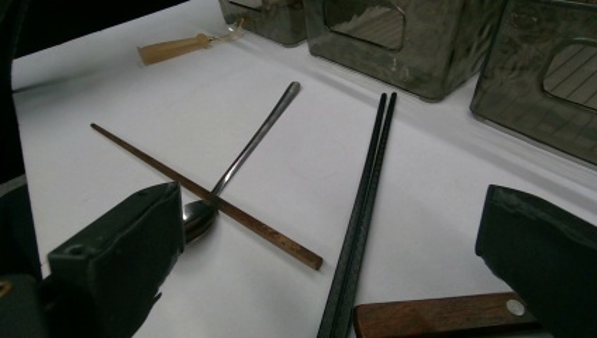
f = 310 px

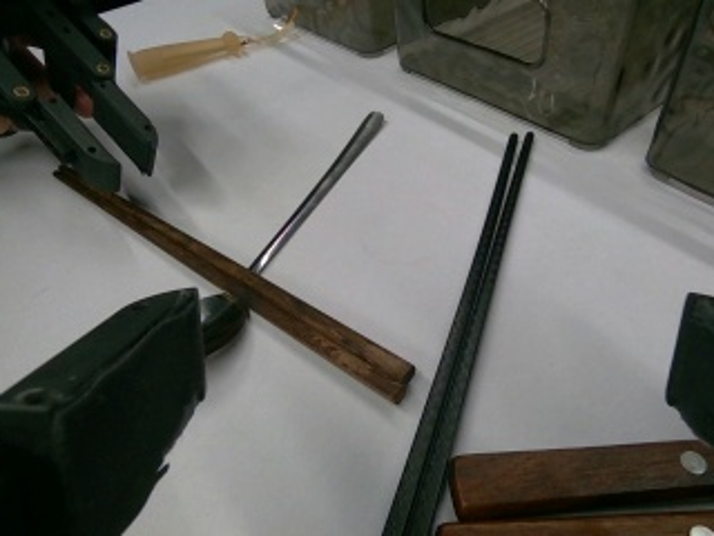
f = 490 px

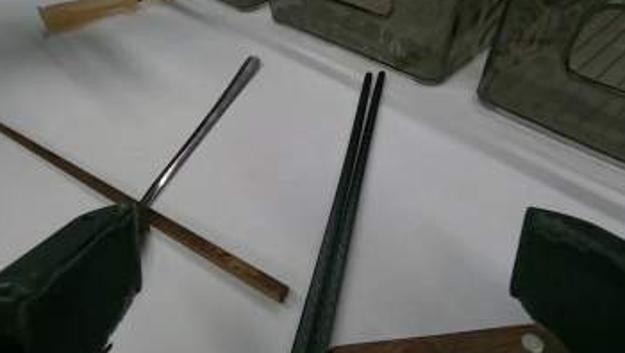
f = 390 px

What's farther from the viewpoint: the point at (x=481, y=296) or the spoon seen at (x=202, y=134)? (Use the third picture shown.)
the spoon seen at (x=202, y=134)
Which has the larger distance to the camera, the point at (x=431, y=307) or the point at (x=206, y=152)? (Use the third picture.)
the point at (x=206, y=152)
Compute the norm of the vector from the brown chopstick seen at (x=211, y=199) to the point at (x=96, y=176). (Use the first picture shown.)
approx. 107 millimeters
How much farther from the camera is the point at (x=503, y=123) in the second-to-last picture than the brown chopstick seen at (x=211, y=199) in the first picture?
61 millimeters
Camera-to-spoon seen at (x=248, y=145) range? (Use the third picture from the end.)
approx. 225 millimeters
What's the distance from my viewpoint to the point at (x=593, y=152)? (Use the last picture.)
approx. 187 millimeters
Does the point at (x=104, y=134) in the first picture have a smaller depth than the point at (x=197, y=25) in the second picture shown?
yep
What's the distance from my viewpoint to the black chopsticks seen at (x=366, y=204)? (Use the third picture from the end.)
approx. 170 millimeters
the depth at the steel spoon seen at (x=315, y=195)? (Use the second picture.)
approx. 235 millimeters
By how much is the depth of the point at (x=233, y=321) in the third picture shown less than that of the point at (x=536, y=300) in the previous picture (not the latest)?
33 millimeters
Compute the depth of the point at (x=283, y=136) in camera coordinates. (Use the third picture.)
approx. 208 millimeters
